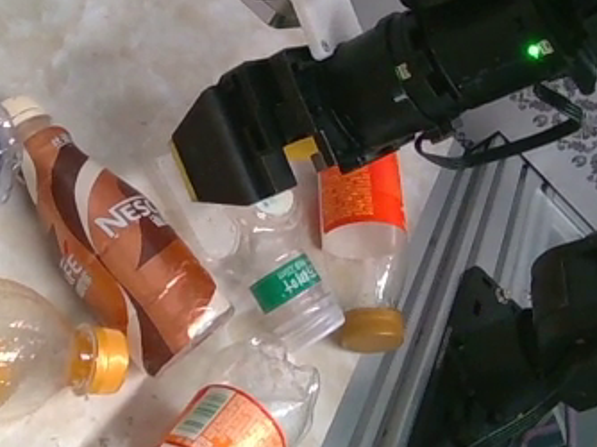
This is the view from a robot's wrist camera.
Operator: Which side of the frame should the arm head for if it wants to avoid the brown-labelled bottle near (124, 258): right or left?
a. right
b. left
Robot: a.
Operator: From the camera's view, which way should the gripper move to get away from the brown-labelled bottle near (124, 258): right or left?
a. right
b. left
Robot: a.
